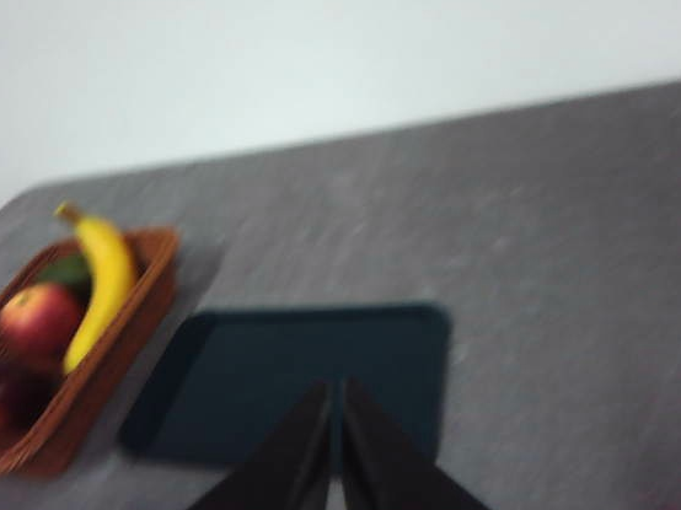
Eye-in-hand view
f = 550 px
From the camera, how far is the dark tray at pixel (298, 375)? Answer in inches. No need to be exact. Just the number.
Answer:
18
Estimate depth: point (240, 494). Answer in inches. No need to be exact. Just the number.
Answer:
3
For point (416, 428) and point (590, 506), which is farther from the camera?
Answer:
point (416, 428)
Give me the range from the camera to point (283, 300). Answer in inches. No need to be exact. Just the number.
Answer:
22
